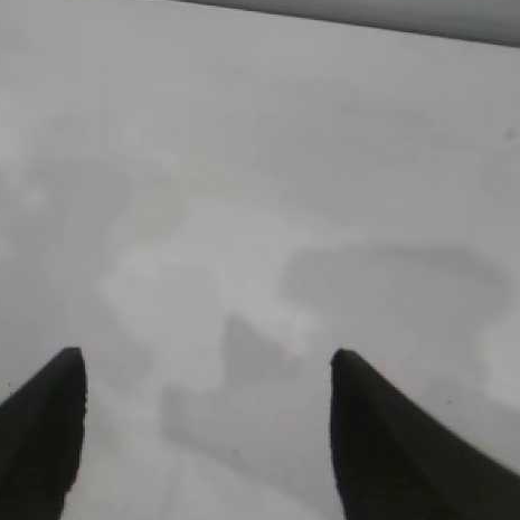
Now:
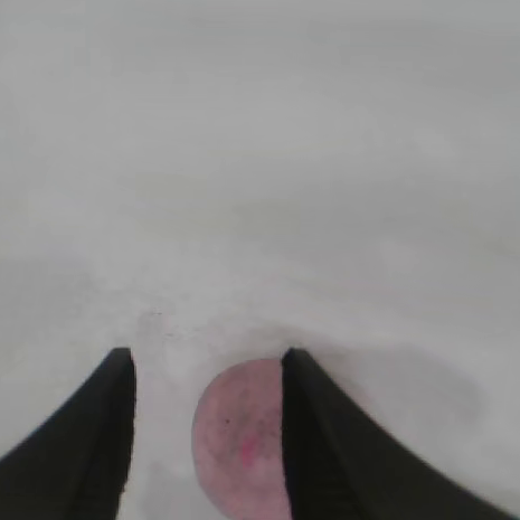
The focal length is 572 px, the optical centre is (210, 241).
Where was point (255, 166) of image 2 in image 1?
[246, 395]
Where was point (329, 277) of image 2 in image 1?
out of view
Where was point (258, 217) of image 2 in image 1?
[249, 466]
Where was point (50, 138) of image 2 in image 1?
[13, 319]
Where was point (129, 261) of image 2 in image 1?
[100, 497]
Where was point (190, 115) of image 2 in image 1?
[172, 313]
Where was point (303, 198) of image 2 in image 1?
[302, 450]
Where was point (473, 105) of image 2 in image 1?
[516, 357]
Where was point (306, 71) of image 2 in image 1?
[310, 273]
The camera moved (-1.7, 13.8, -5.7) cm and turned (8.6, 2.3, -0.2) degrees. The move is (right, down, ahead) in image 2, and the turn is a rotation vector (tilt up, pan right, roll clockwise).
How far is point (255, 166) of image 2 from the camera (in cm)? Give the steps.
Same point in image 1: (246, 395)
Lens distortion: small
Corrected for the turn = (246, 395) rotated by (-8.6, -2.3, 0.2) degrees = (224, 491)
Parallax in y = 491 - 166 = 325 px
Pixels from centre = 491 - 241 = 250 px
Depth = (focal length × move down - pixels from centre × move ahead) / parallax = (572 × 13.8 - 250 × (-5.7)) / 325 = (7893.6 - (-1425)) / 325 = 9318.6 / 325 = 28.7 cm
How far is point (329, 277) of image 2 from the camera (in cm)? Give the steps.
Same point in image 1: out of view, so can't triangulate
Estimated depth ≈ 25.8 cm
